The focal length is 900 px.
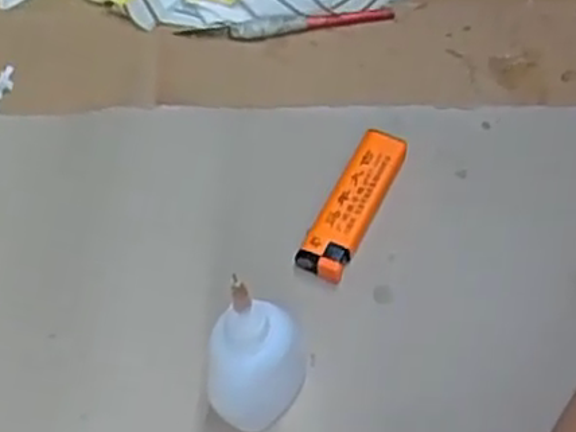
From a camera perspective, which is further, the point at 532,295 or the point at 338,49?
the point at 338,49

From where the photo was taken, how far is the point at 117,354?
399mm

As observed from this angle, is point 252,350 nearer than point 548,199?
Yes

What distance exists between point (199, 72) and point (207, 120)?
0.108ft

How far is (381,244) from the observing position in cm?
41.8

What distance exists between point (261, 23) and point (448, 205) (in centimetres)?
15.0

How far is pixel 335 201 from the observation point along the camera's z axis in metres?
0.421

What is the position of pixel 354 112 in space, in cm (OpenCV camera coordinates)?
(3.5, -5.4, 46.4)

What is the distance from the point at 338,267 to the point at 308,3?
164mm

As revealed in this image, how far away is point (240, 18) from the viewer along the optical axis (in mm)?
497

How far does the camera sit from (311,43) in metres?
0.494

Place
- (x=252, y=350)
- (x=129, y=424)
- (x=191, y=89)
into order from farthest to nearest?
(x=191, y=89) > (x=129, y=424) > (x=252, y=350)

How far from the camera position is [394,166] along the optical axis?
0.433 meters

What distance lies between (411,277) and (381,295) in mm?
17

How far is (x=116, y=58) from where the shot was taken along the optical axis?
0.494 metres

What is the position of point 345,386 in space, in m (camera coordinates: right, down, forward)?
(0.025, 0.074, 0.387)

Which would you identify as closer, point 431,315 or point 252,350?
point 252,350

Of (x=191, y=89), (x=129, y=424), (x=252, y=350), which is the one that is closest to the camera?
(x=252, y=350)

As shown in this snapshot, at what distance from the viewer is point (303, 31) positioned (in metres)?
0.494

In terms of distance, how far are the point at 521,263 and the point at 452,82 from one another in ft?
0.365

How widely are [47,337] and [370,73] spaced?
214mm

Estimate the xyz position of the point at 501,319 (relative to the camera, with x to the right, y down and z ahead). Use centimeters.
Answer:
(9.9, 4.8, 41.0)

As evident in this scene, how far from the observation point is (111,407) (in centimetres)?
38.7
